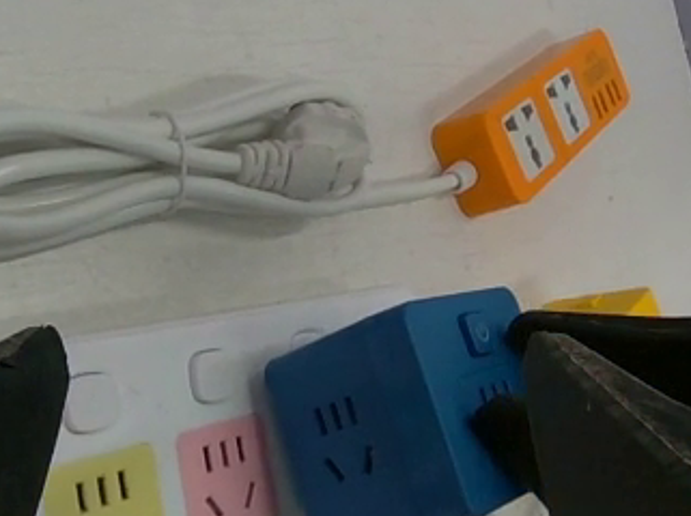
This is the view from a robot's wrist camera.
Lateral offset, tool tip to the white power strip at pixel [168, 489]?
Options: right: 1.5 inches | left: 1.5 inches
left: 1.5 inches

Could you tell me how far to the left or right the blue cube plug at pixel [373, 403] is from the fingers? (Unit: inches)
right: 0.8 inches

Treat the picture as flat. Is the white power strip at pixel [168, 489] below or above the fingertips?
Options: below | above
below

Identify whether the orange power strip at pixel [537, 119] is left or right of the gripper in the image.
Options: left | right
right

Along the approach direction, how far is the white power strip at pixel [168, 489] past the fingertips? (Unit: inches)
0.7 inches

